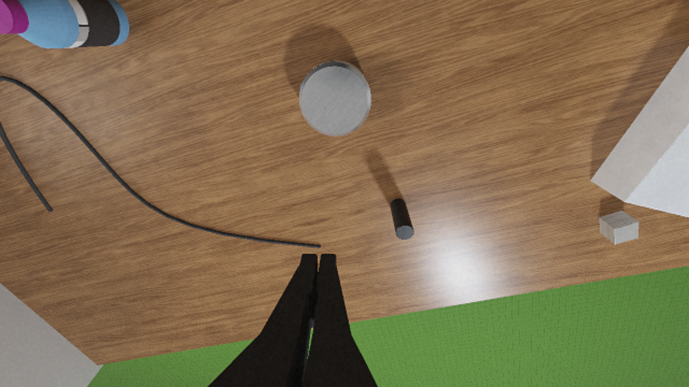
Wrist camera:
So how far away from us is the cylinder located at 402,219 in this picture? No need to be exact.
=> 39 cm.
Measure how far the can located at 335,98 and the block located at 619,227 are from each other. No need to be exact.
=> 44 cm.
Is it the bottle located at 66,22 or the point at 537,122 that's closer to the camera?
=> The bottle located at 66,22.
